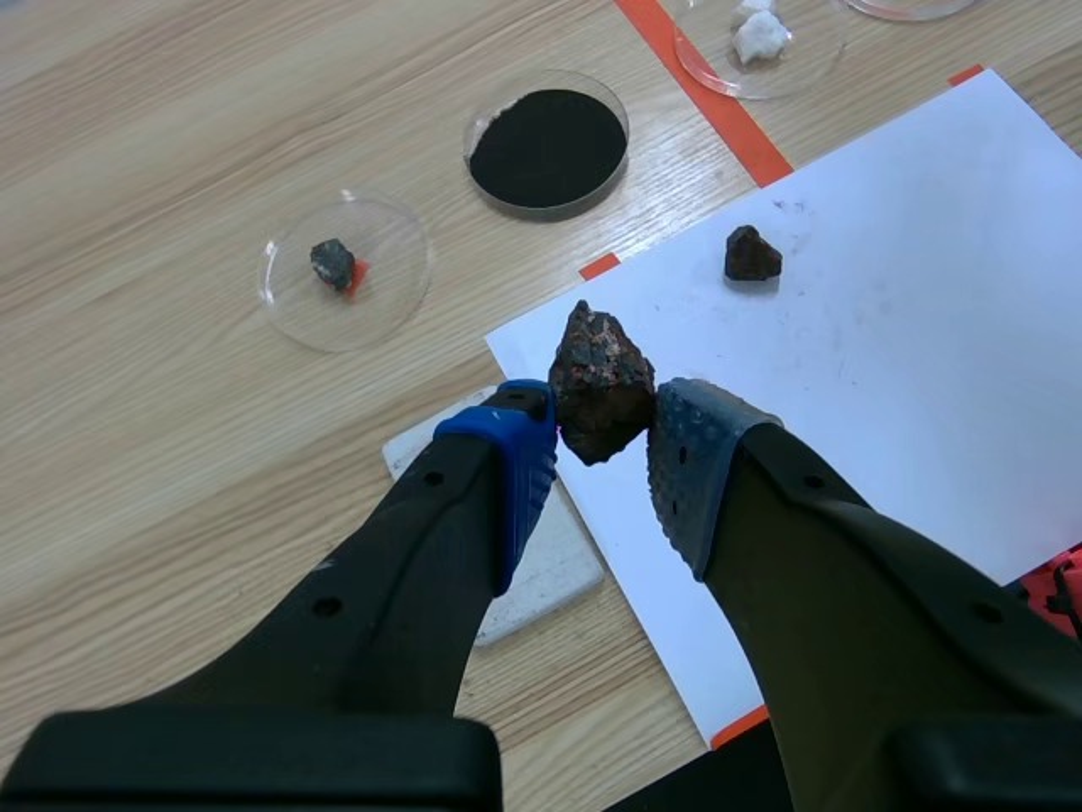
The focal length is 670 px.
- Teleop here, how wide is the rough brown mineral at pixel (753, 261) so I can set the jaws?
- 0.023 m
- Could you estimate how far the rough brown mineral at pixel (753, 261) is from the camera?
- 0.307 m
